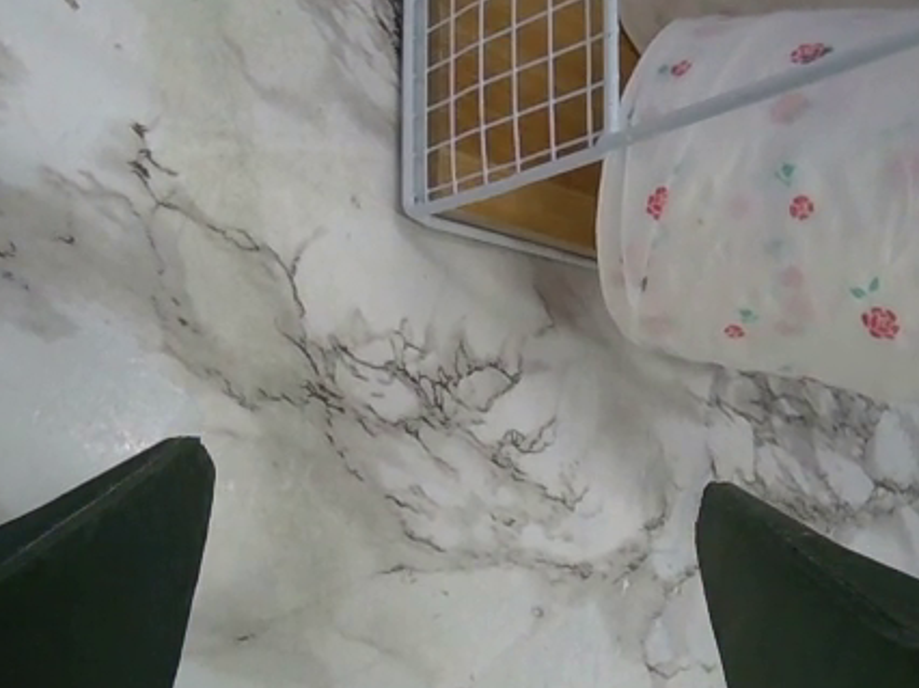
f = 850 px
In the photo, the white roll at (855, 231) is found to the right of the gripper.
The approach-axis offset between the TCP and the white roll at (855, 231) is 8.4 cm.
